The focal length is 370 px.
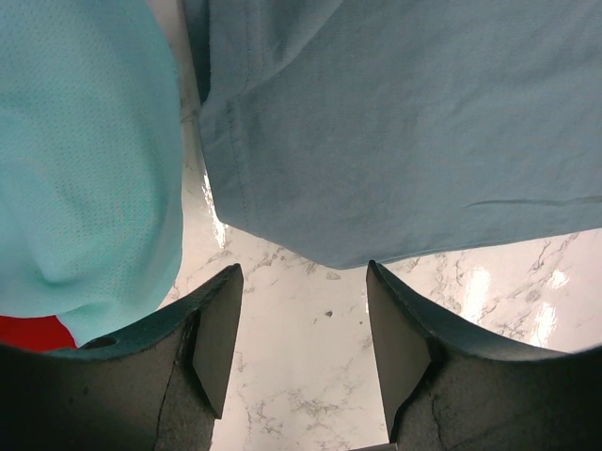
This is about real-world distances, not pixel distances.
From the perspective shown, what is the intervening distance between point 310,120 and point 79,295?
13.4 centimetres

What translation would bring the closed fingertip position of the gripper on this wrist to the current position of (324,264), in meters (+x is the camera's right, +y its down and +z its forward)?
(0.014, 0.006, 0.093)

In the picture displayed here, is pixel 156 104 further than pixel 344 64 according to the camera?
No

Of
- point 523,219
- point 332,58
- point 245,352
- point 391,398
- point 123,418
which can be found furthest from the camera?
point 245,352

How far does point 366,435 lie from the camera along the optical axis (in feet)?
1.149

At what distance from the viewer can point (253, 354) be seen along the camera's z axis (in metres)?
0.278

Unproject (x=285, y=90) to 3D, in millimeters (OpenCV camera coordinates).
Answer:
(-11, -70, 188)

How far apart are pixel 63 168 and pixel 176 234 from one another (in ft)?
0.186

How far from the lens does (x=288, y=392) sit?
0.304 meters

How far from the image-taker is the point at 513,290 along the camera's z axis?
0.282 meters

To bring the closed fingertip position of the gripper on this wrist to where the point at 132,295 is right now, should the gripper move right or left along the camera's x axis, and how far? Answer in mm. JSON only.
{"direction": "left", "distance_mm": 64}

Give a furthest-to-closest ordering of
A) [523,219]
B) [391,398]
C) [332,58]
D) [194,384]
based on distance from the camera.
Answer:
[523,219]
[332,58]
[391,398]
[194,384]

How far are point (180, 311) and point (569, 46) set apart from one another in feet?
0.771

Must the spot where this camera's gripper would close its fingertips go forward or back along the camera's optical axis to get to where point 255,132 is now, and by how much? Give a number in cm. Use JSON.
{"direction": "forward", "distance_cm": 4.6}

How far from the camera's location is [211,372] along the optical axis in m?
0.103

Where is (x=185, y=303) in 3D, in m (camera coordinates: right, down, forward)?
(-0.034, 0.021, 0.102)

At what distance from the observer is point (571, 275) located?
0.283 metres

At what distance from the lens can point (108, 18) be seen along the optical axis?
0.345ft

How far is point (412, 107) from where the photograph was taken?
0.660 feet

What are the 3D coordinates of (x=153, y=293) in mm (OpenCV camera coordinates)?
(-63, 28, 151)

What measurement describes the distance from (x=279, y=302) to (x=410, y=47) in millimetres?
175

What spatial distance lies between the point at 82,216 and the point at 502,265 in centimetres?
26.5

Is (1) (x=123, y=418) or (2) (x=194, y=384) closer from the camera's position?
(1) (x=123, y=418)

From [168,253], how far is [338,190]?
104mm

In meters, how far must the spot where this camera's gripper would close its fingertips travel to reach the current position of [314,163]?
0.081

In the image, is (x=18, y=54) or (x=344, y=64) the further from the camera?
(x=344, y=64)

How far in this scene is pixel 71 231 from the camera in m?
0.121
